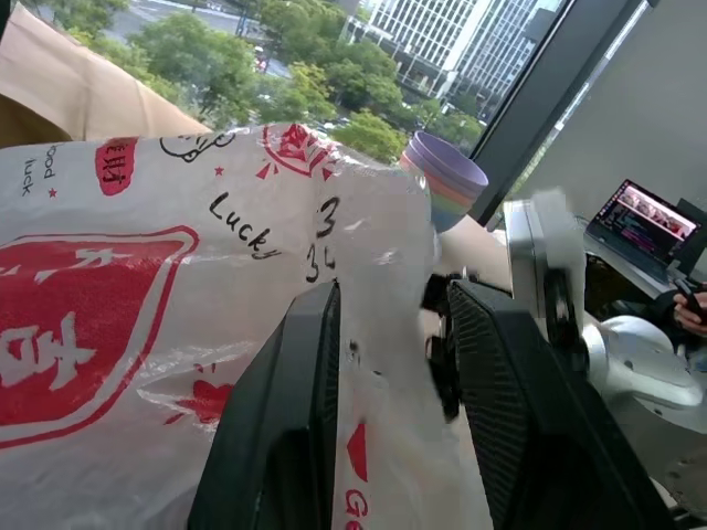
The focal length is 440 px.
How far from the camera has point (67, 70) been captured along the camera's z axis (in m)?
0.34

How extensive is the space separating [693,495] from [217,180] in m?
0.29

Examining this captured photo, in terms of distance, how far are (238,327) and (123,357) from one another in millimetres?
29

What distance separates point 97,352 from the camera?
0.11 m

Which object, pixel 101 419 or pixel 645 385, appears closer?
pixel 101 419

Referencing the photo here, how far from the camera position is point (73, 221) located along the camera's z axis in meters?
0.14

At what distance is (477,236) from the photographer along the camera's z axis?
2.400 ft

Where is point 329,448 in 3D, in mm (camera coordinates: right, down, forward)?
(-4, 29, 69)

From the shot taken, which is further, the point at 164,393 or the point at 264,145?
the point at 264,145

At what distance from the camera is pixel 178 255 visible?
13.3 centimetres

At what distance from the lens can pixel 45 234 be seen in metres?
0.14

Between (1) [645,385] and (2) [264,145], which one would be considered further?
(1) [645,385]

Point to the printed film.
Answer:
(133, 308)

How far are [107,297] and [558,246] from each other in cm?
17.0

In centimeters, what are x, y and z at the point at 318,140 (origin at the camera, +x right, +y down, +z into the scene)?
(-1.2, -4.5, 15.2)

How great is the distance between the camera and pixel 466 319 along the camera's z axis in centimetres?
9.1

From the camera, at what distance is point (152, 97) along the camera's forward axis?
17.30 inches
